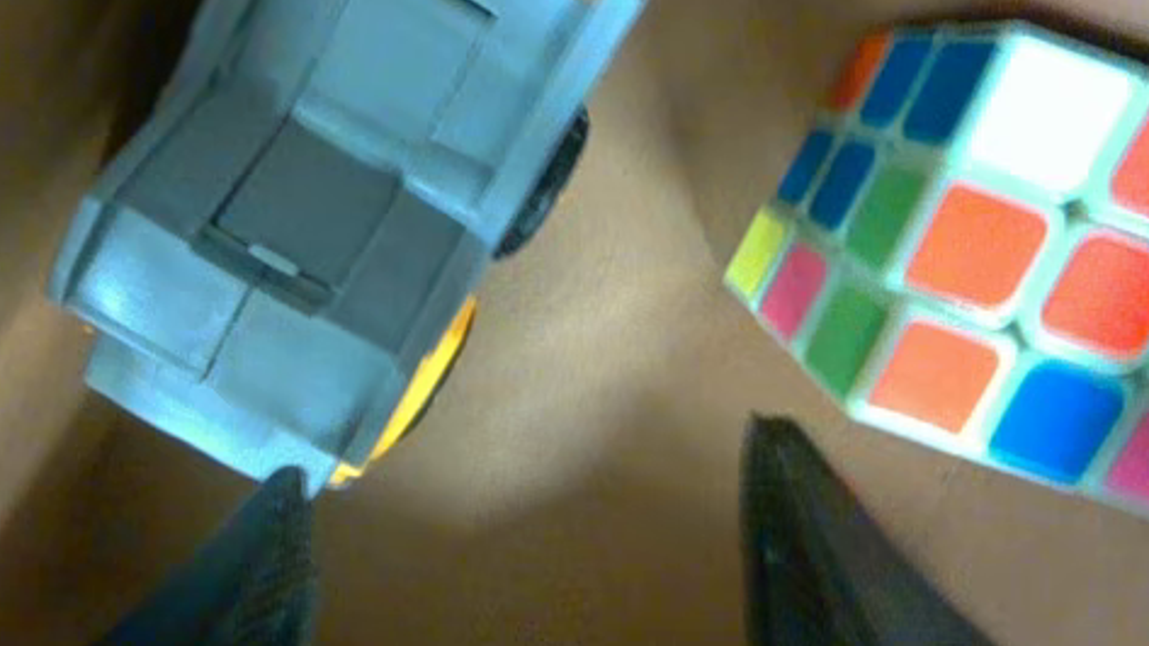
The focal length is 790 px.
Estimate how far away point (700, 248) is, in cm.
16.7
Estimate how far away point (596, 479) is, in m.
0.180
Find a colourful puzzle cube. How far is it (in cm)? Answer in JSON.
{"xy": [987, 268], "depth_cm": 10.9}
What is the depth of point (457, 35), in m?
0.099
